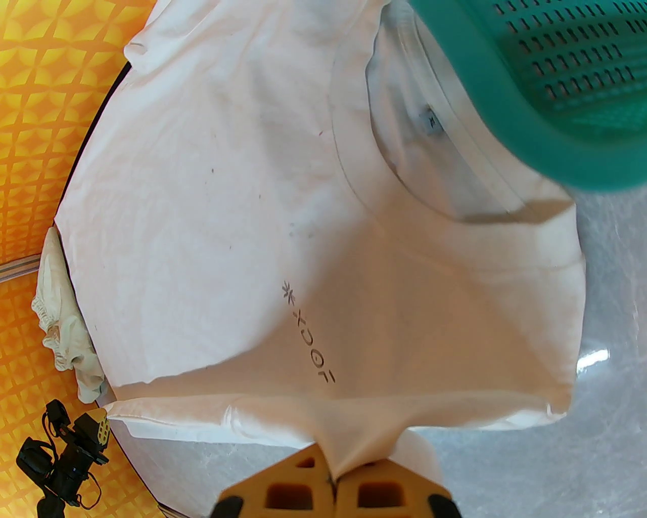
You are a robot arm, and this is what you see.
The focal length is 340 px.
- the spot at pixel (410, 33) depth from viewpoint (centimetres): 15
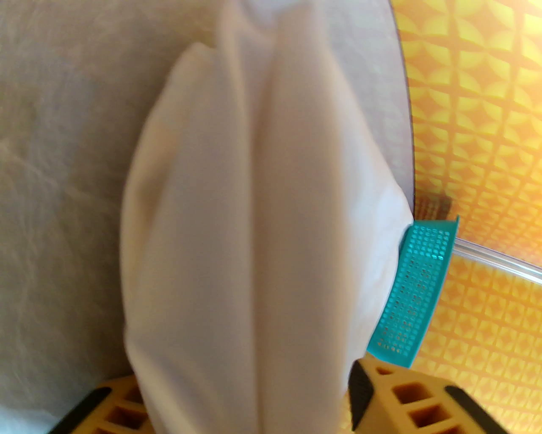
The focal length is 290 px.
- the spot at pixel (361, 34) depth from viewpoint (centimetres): 15
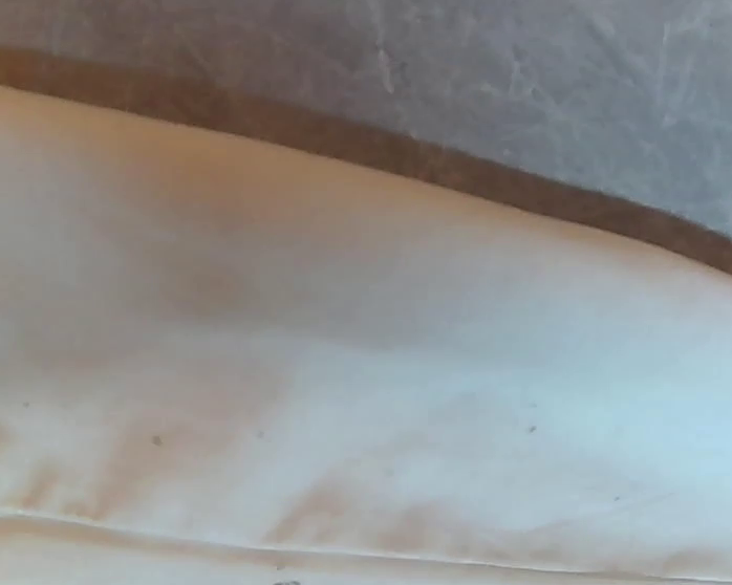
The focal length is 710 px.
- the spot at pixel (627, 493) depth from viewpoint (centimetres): 17
